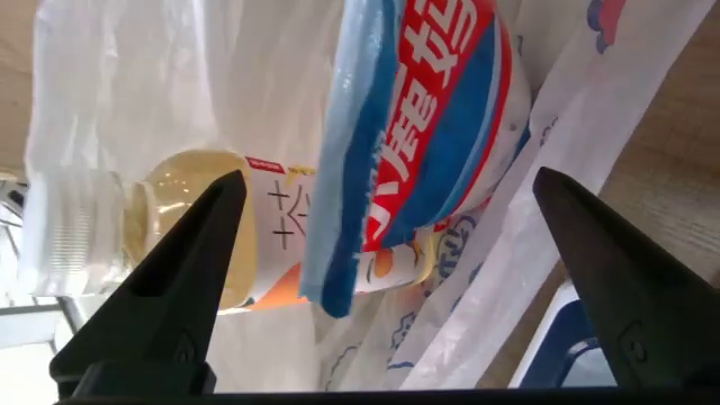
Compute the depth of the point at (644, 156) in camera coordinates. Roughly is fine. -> 16 centimetres.
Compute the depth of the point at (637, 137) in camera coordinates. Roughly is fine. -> 17 centimetres.
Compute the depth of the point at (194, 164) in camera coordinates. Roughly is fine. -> 12 centimetres.
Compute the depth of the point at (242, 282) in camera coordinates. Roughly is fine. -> 12 centimetres.
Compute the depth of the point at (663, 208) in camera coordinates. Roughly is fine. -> 16 centimetres.
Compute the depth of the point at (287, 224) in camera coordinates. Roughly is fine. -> 13 centimetres.
